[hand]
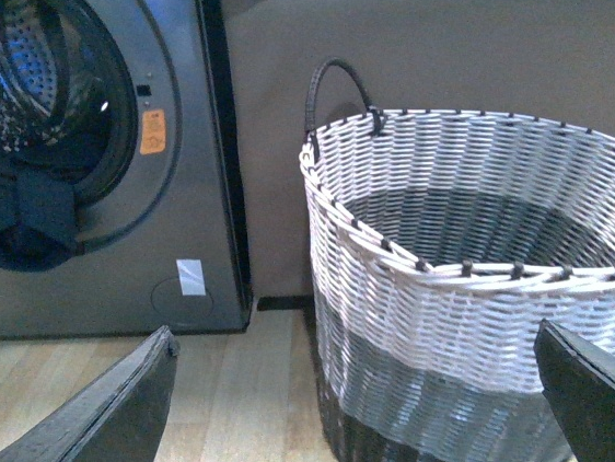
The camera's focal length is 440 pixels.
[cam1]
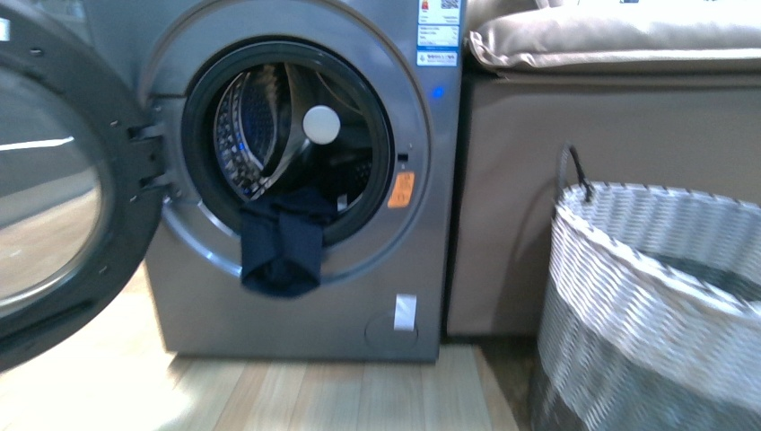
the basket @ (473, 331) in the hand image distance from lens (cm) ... 33.5
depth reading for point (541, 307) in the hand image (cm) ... 30.8
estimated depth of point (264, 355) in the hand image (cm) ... 81.2
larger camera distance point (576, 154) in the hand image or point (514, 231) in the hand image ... point (514, 231) in the hand image
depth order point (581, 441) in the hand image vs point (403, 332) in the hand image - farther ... point (403, 332) in the hand image
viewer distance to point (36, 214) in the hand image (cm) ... 66.0
